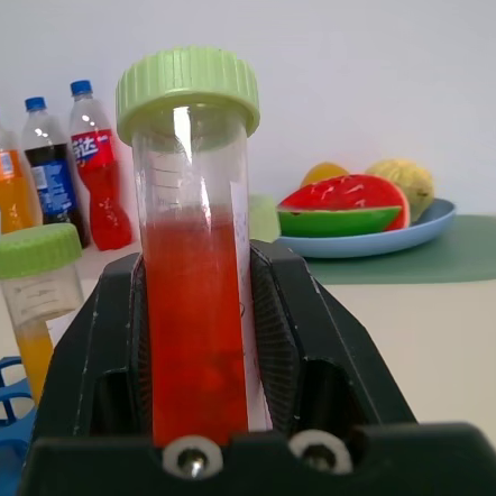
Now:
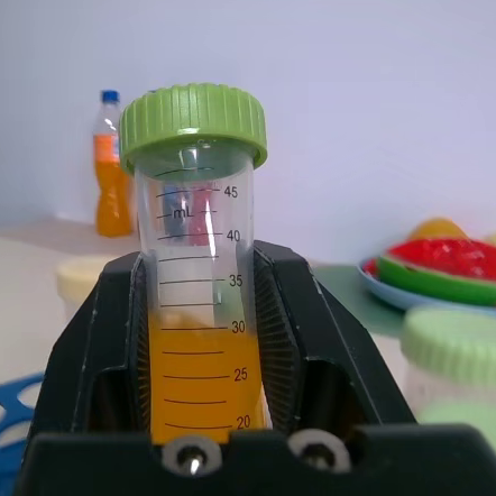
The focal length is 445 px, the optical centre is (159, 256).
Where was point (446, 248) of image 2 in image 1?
[331, 188]
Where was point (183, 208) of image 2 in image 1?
moved
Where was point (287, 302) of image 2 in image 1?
on the gripper
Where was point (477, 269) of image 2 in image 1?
[359, 201]
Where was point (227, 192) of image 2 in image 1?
moved
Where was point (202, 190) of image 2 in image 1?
moved
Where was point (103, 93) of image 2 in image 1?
out of view
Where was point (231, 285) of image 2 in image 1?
moved
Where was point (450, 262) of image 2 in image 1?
[335, 199]
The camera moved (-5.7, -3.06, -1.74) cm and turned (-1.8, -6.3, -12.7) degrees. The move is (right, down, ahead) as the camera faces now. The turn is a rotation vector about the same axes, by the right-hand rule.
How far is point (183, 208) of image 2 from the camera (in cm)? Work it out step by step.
Match in image 1: it moved, so can't triangulate
Depth ≈ 9.0 cm
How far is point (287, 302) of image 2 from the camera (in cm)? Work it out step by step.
Match in image 1: it moves with the camera, so can't triangulate
Depth ≈ 7.4 cm
